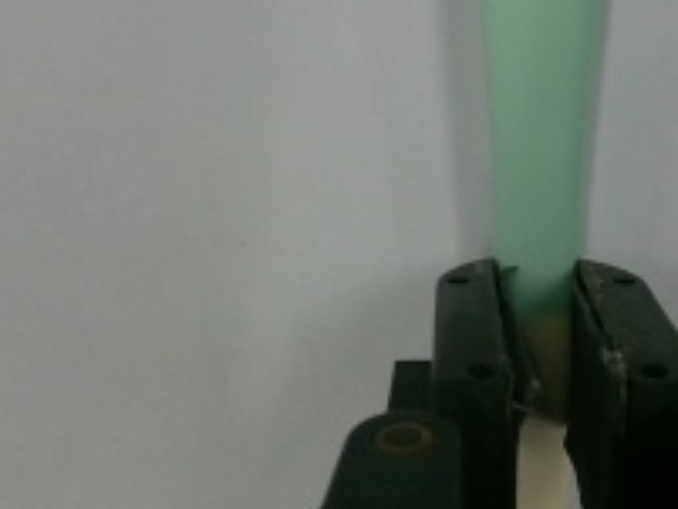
1. Depth estimate for the green spatula at x=538, y=69, please. I need it in mm.
89
2. Depth estimate for the surface at x=5, y=143, please. I need it in mm.
126
3. Depth estimate for the surface at x=187, y=183, please. I need it in mm.
120
4. Depth estimate for the surface at x=247, y=25, please. I need it in mm.
116
5. Depth estimate for the surface at x=308, y=123, please. I need it in mm.
115
